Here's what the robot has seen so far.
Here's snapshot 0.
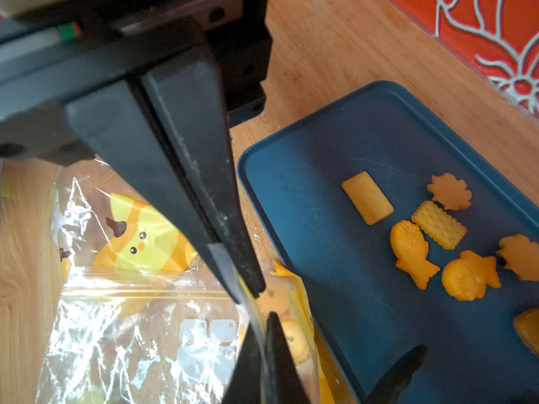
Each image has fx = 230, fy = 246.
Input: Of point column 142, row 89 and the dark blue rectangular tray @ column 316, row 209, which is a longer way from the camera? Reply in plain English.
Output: The farther one is the dark blue rectangular tray @ column 316, row 209.
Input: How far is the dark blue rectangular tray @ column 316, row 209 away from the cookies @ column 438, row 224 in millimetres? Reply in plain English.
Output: It's about 131mm.
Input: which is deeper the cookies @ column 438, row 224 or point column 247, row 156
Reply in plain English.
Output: Probably point column 247, row 156.
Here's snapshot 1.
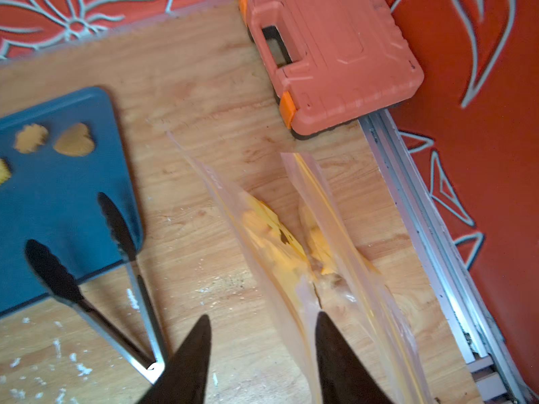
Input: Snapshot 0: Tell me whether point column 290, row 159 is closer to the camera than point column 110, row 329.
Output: No
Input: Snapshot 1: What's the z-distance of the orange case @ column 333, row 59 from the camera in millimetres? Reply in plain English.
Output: The depth is 313mm.
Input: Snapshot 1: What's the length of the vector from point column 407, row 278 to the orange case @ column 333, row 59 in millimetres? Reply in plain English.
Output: Close to 293mm.
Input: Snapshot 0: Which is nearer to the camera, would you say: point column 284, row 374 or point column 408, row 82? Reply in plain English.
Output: I'd say point column 284, row 374.
